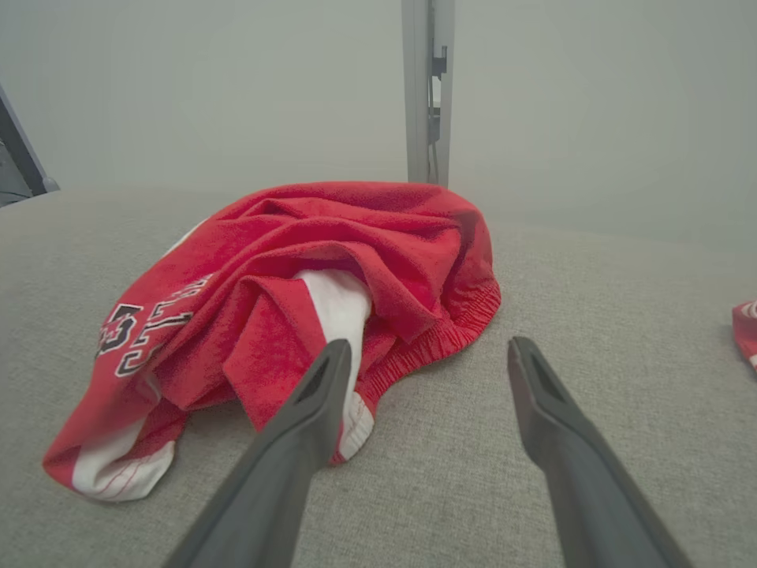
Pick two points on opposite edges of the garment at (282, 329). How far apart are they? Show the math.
Actual size ≈ 20.4 cm
Edges: (95, 363), (499, 291)
Size in pixels = √((499 − 95)² + (363 − 291)²) = 410 px
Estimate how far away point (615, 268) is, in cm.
31.9
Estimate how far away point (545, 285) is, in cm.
29.1
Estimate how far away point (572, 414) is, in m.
0.078
